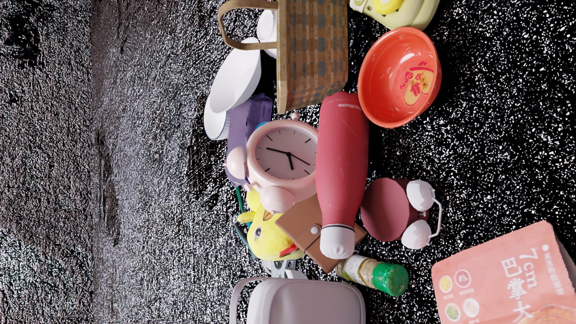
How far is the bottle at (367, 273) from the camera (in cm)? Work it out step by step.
Opposite edges: (339, 262), (407, 287)
Real size across the line of sight ≈ 10.2 cm
Size in the image = √((407 − 339)² + (287 − 262)²) = 72 px
Focal length ≈ 410 px
Depth = focal length × real size ÷ size in the image = 410 × 10.2 ÷ 72 = 58.1 cm
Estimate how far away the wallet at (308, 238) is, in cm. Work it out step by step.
Opposite edges: (283, 214), (337, 264)
Real size across the line of sight ≈ 11.4 cm
Size in the image = √((337 − 283)² + (264 − 214)²) = 74 px
Depth = focal length × real size ÷ size in the image = 410 × 11.4 ÷ 74 = 63.2 cm
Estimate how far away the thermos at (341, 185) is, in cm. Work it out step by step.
Opposite edges: (346, 92), (335, 258)
Real size across the line of sight ≈ 23.1 cm
Size in the image = √((346 − 335)² + (258 − 92)²) = 166 px
Depth = focal length × real size ÷ size in the image = 410 × 23.1 ÷ 166 = 57.1 cm
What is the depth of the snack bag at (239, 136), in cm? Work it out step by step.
Opposite edges: (263, 93), (230, 182)
Real size across the line of sight ≈ 20.2 cm
Size in the image = √((263 − 230)² + (182 − 93)²) = 95 px
Depth = focal length × real size ÷ size in the image = 410 × 20.2 ÷ 95 = 87.2 cm
